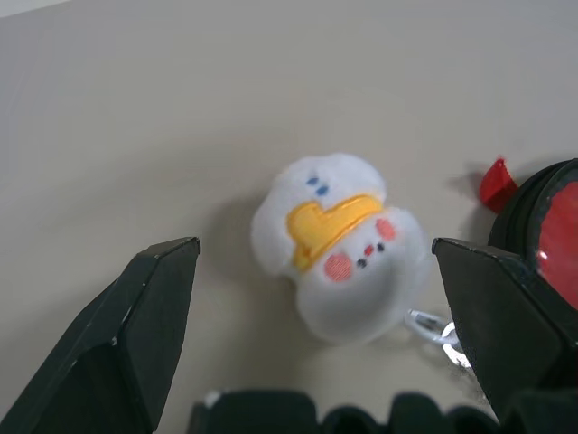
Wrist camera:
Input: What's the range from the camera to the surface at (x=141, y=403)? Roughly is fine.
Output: 6 centimetres.
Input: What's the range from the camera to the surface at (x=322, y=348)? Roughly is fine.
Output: 13 centimetres.
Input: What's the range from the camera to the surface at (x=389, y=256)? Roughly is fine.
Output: 12 centimetres.
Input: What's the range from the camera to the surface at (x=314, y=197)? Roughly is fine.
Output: 13 centimetres.
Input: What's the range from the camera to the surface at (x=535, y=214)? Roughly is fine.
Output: 16 centimetres.
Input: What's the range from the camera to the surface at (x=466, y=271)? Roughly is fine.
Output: 9 centimetres.
